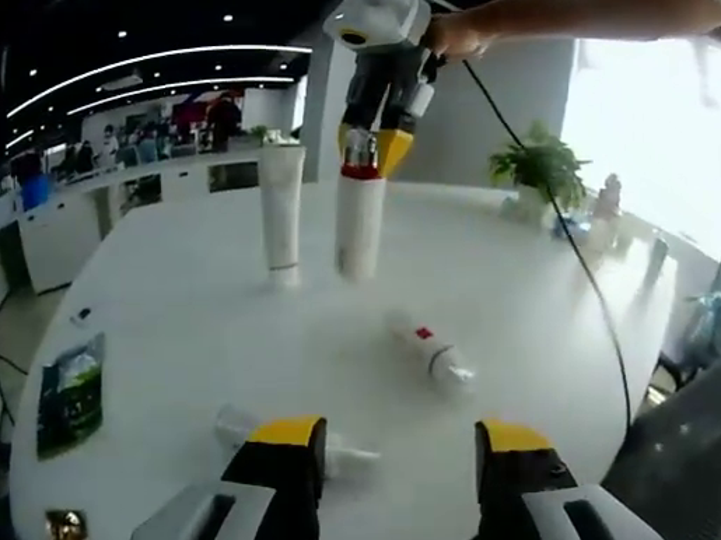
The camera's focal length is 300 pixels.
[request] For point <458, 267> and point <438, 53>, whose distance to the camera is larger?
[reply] point <458, 267>
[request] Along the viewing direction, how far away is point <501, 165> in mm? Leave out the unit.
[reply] 963
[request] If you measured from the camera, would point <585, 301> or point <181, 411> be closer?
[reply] point <181, 411>
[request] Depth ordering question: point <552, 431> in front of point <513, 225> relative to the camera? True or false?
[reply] true
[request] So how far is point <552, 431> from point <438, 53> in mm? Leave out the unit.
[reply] 363
